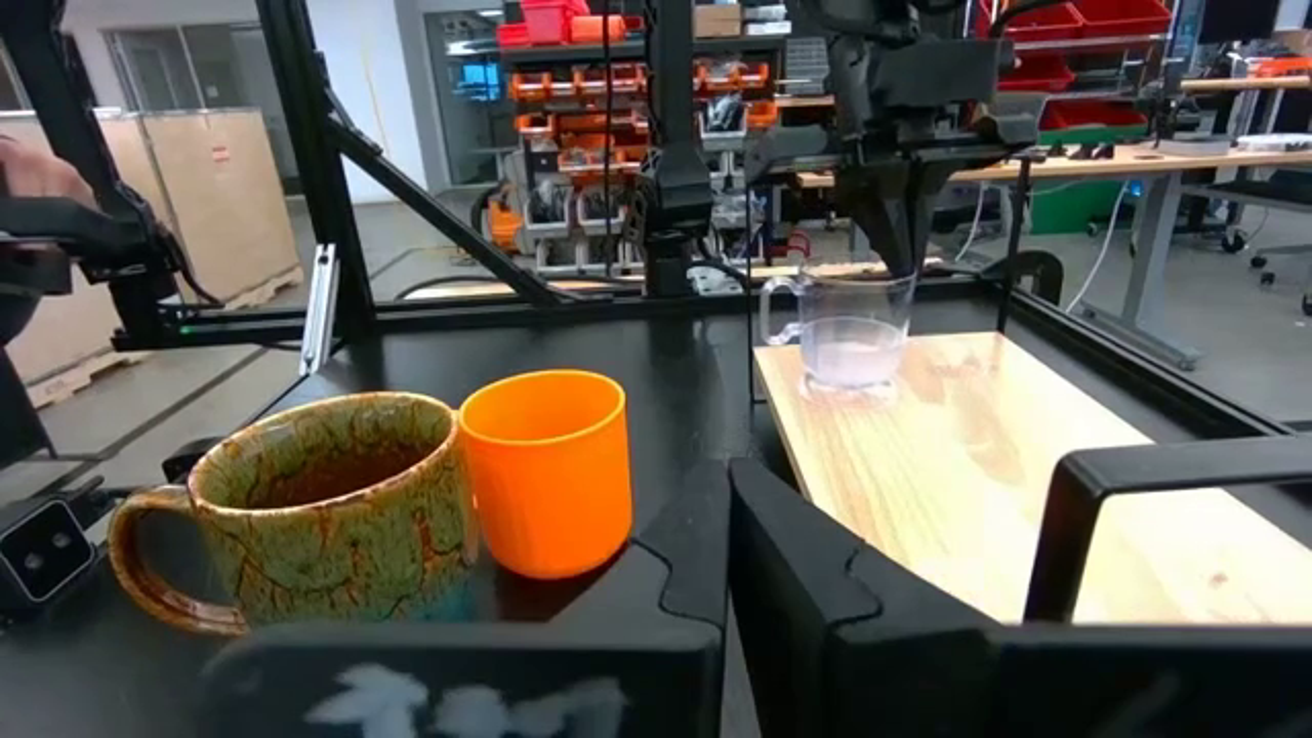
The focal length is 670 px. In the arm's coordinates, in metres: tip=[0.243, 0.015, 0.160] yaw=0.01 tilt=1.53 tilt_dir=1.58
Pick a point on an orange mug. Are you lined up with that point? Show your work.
Orange mug: pixel (562, 509)
Going straight down, the gripper lands: below the picture
Offset right in the picture ≈ -0.068 m
Offset up in the picture ≈ 0.185 m
Picture right, in the arm's axes = (cos(yaw), sin(yaw)) = (cos(0.01), sin(0.01)) = (1.000, 0.010)
Picture up, in the arm's axes = (-sin(yaw), cos(yaw)) = (-0.010, 1.000)
Move = offset right × picture right + offset up × picture up = -0.068 × (1.000, 0.010) + 0.185 × (-0.010, 1.000) = (-0.070, 0.184) m
Target = tip + move = (0.243, 0.015) + (-0.070, 0.184) = (0.173, 0.199) m
Length of the move = √((-0.070)² + 0.184²) = 0.197 m
Lined up (within 0.02 m)? 0.197 ≥ 0.02, so no
